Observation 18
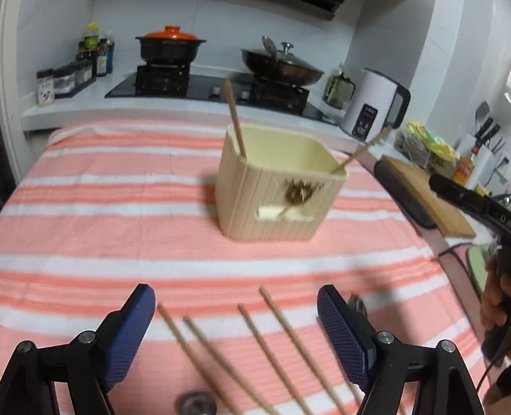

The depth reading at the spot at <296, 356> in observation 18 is 23.1 cm.
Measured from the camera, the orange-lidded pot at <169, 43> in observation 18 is 60.5 cm away.
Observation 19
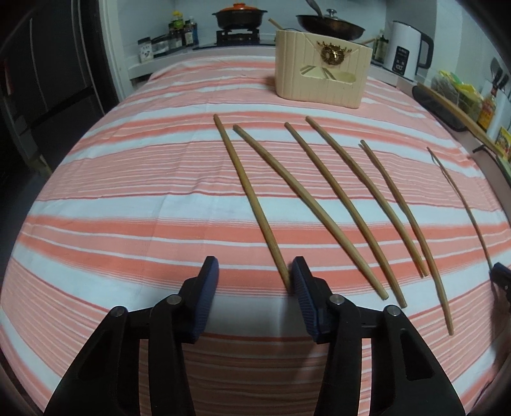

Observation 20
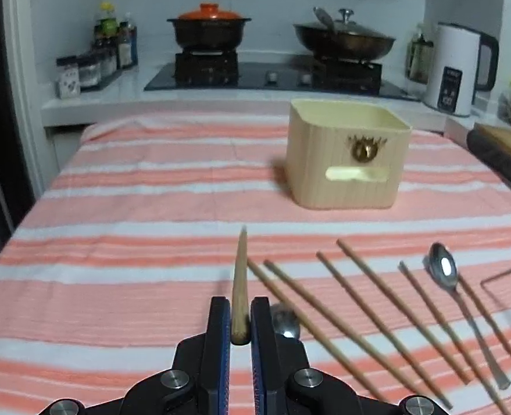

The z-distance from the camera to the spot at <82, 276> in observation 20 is 35.9 cm.
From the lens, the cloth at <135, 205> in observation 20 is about 48.8 cm away.
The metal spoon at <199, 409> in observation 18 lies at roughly 14.9 cm from the camera.
